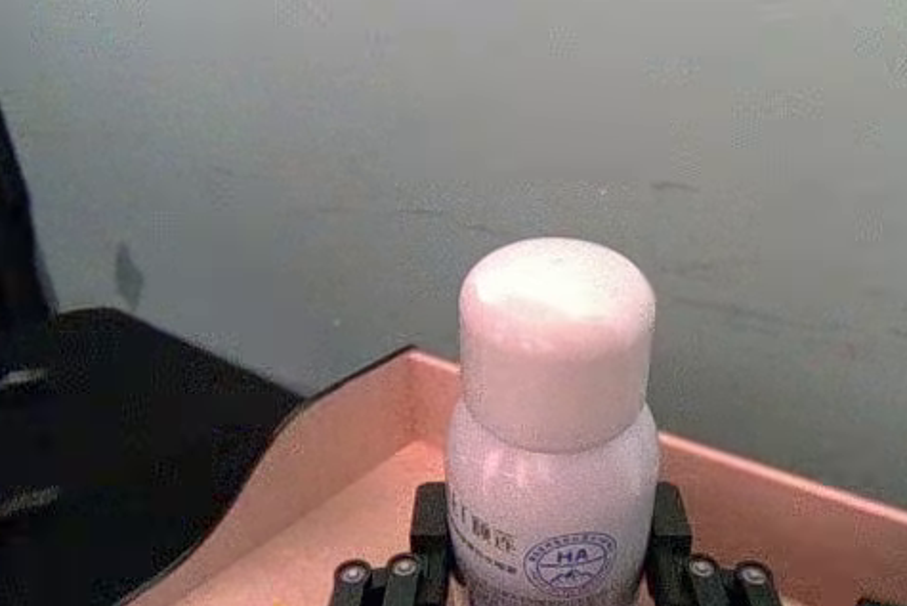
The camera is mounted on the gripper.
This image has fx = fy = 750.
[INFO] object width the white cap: 1.2 inches
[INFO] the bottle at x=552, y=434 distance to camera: 4.7 inches
